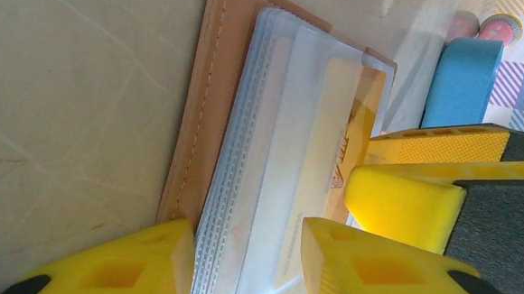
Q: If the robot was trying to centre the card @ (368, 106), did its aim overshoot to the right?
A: no
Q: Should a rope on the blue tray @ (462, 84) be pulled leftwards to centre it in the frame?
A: yes
